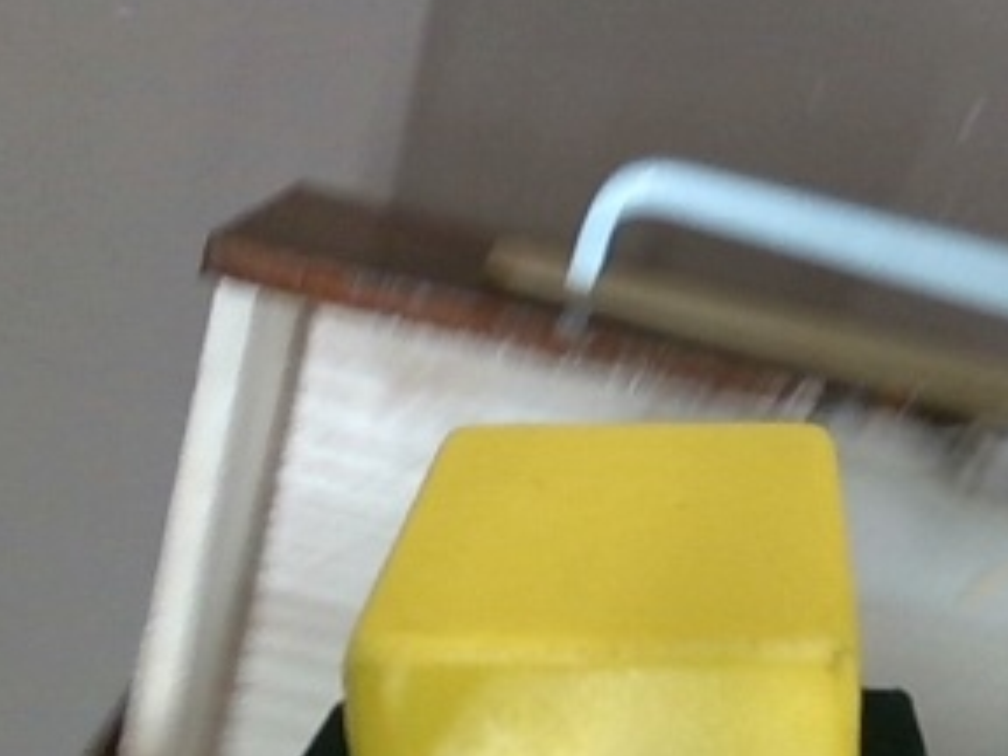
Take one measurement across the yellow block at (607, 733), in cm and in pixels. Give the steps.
Actual size ≈ 5.1 cm
Edges: (348, 733), (859, 733)
Size in the image = 859 − 348 = 511 px
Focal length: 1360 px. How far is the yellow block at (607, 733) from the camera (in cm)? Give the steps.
Distance from the camera = focal length × actual size ÷ size in the image = 1360 × 5.1 ÷ 511 = 13.6 cm
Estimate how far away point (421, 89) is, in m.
0.47
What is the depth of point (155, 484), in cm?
51.2
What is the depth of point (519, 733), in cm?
13.4
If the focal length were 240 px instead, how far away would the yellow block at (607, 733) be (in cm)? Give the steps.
Distance from the camera = focal length × actual size ÷ size in the image = 240 × 5.1 ÷ 511 = 2.4 cm
